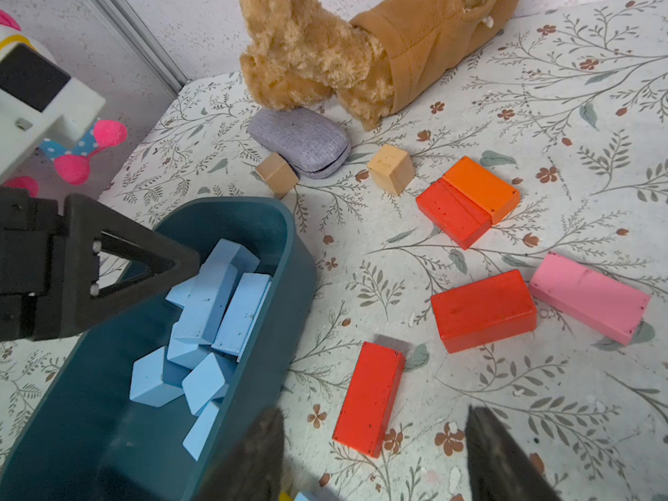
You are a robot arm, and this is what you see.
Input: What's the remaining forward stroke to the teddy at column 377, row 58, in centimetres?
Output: 29.6 cm
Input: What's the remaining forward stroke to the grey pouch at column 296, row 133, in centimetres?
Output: 31.4 cm
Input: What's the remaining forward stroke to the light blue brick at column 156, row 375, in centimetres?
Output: 13.5 cm
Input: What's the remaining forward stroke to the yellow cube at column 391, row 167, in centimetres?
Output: 24.2 cm
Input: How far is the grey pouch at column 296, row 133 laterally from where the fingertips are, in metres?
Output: 0.086 m left
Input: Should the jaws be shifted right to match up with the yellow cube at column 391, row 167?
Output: yes
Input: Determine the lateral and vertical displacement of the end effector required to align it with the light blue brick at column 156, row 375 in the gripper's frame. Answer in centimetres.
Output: 17.3 cm left and 13.2 cm down
